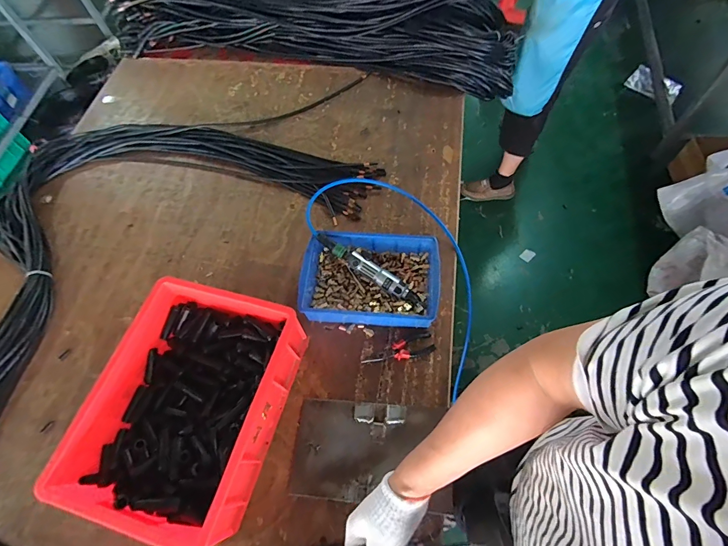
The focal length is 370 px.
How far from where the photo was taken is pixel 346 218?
97.2 centimetres

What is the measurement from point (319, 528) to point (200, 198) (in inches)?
33.37

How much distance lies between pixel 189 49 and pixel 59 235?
77.8 cm

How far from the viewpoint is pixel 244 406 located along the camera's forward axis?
0.681 metres

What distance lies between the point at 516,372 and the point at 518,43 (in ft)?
4.436

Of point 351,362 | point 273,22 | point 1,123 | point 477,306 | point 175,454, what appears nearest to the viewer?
point 175,454

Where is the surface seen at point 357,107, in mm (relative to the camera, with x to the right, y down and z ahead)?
(-19, -510, 1153)

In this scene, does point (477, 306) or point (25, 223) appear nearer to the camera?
point (25, 223)

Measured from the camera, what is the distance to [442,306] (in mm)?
840

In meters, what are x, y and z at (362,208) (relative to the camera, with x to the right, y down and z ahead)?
(-0.002, -0.170, 0.979)

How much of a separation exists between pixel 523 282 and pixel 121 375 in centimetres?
155.4

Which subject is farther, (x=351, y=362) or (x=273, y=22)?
(x=273, y=22)

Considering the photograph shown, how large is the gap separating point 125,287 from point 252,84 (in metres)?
0.757

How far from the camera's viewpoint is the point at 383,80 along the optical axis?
120.8cm

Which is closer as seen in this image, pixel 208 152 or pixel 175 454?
pixel 175 454

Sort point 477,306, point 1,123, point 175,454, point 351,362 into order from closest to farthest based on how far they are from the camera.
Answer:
1. point 175,454
2. point 351,362
3. point 477,306
4. point 1,123

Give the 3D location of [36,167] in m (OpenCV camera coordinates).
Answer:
(-0.918, -0.296, 1.061)

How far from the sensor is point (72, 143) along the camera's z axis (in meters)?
1.104

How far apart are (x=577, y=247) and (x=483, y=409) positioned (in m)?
1.629

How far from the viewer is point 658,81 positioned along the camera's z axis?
2.065m

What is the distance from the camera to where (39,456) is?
29.35 inches

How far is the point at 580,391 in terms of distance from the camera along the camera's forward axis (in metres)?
0.307

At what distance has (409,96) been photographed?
1.171 metres
